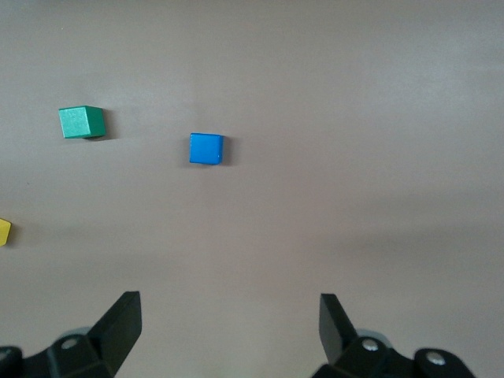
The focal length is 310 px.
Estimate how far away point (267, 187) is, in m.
0.56
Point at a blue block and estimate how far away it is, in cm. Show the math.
Position in the image: (205, 147)
Endpoints: (190, 148), (222, 148)
Apparent size = 222 - 190 = 32 px
True size ≈ 5.3 cm
Distance from the camera = focal length × true size / apparent size = 310 × 5.3 / 32 = 51.3 cm
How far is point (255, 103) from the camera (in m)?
0.54
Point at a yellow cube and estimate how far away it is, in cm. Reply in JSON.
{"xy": [4, 224], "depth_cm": 58.3}
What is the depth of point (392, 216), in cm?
55.8
